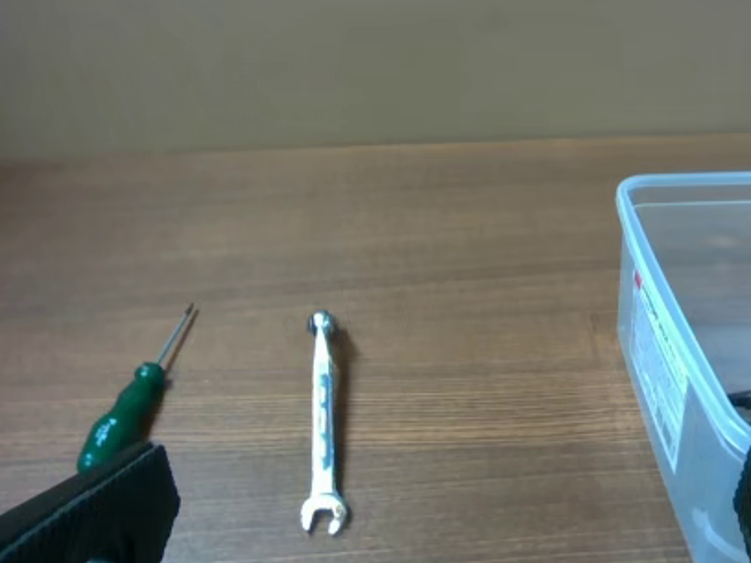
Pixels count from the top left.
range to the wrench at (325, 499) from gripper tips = 0.20m
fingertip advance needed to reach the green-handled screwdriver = 0.16m
